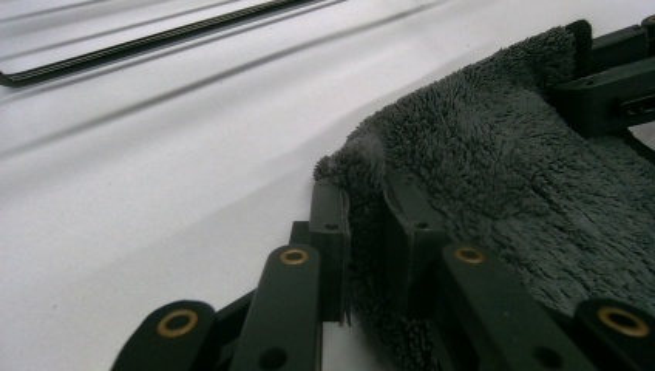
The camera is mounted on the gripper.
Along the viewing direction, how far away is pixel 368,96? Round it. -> 14 centimeters
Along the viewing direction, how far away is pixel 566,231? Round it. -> 10 centimeters
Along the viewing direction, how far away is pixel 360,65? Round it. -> 15 centimeters
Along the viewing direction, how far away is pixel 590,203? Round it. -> 10 centimeters
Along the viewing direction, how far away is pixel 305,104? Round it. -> 14 centimeters
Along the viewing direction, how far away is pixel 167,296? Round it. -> 10 centimeters
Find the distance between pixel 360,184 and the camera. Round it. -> 9 centimeters
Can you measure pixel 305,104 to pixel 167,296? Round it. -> 8 centimeters
